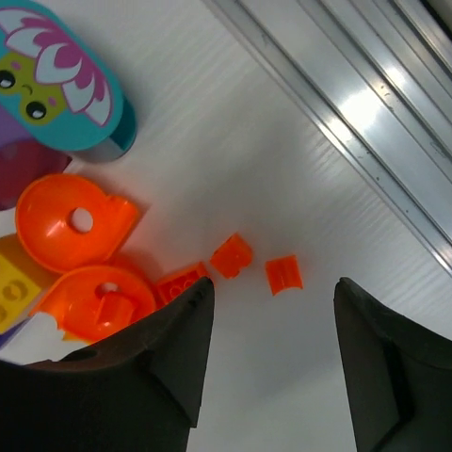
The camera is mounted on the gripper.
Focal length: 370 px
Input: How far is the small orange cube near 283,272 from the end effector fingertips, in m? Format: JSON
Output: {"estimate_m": 0.037}
